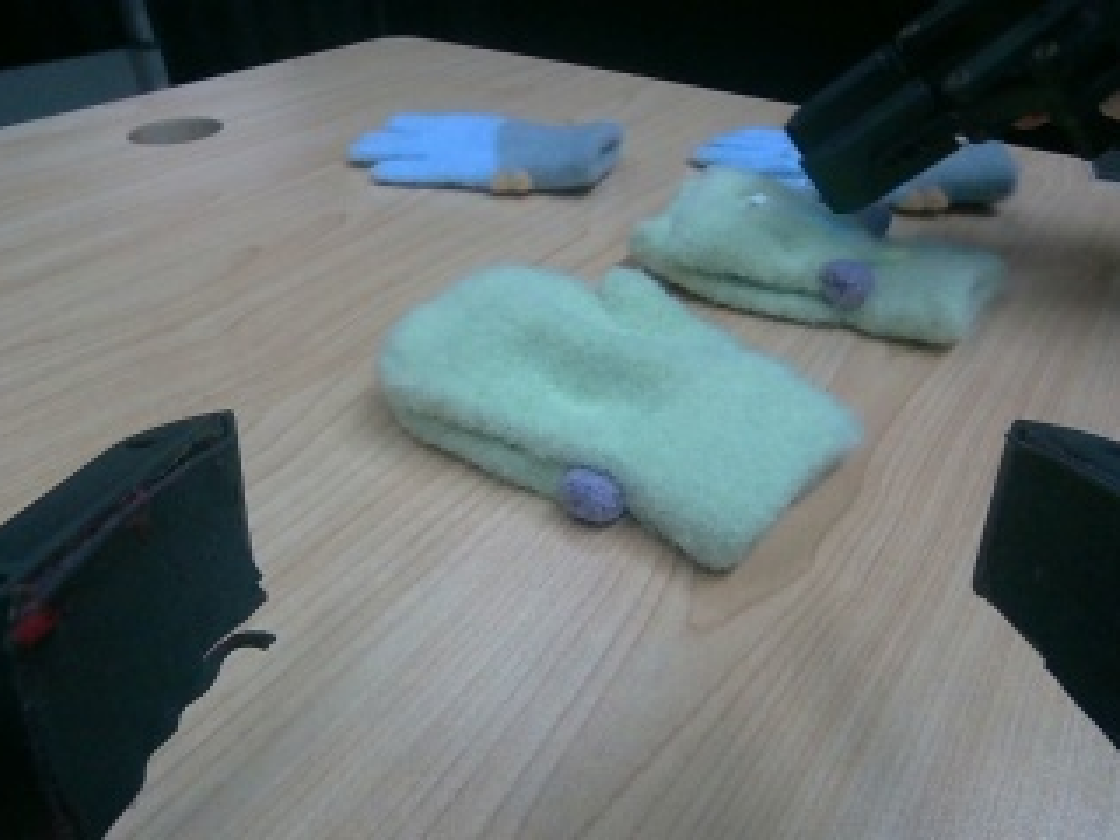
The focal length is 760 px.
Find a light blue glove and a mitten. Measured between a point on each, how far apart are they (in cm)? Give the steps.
Light blue glove: pixel (495, 152), depth ≈ 35.4 cm
Mitten: pixel (572, 383), depth ≈ 18.9 cm
Gap in the image plane ≈ 12.0 cm
Depth gap = 35.4 − 18.9 = 16.5 cm
Distance = √(gap in the image plane² + depth gap²) = √(12.0² + 16.5²) = 20.4 cm
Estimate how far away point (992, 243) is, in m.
0.305
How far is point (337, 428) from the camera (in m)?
0.208
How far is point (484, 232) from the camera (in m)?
0.309
